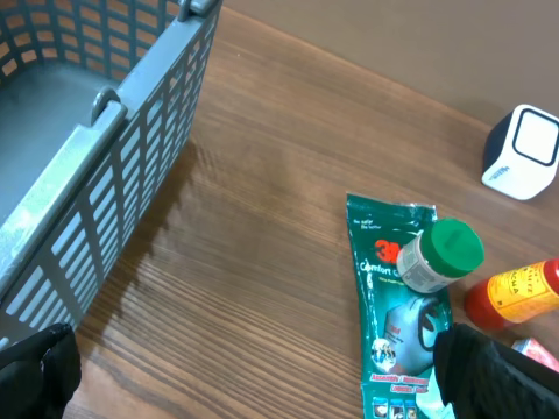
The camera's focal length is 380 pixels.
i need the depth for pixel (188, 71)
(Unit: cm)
Approx. 28 cm
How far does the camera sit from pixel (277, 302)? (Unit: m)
Approx. 0.44 m
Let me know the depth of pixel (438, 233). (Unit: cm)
Approx. 44 cm
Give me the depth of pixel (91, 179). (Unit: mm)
Approx. 189 mm
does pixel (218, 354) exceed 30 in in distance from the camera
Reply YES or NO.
NO
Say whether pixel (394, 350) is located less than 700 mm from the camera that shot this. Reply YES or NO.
YES
